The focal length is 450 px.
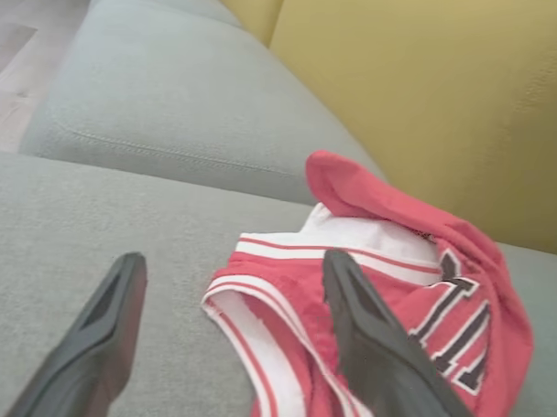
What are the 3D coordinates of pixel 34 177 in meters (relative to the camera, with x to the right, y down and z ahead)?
(-0.202, -0.026, 0.353)

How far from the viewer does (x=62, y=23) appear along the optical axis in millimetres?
2290

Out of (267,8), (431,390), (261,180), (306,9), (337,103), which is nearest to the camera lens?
(431,390)

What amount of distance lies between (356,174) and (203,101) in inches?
15.44

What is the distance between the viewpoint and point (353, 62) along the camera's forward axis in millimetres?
1023

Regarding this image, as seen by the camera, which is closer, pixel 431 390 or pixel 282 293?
pixel 431 390

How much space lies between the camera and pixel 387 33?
3.035ft

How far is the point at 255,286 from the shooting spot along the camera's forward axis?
0.259 meters

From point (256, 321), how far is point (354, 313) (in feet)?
0.609

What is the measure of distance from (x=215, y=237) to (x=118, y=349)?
27.4 cm

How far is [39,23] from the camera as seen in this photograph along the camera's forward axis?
2.152 metres

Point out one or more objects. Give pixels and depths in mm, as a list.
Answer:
- jersey (460,243): 311 mm
- yellow backrest (469,61): 711 mm

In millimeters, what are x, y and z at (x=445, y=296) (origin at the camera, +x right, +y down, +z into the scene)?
(95, 51, 264)

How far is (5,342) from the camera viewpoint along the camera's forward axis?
0.684 feet

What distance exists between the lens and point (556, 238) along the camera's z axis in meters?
0.778

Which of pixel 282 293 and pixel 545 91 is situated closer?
pixel 282 293

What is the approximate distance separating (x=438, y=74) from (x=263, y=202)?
473mm

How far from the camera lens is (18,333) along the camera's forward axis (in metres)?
0.215
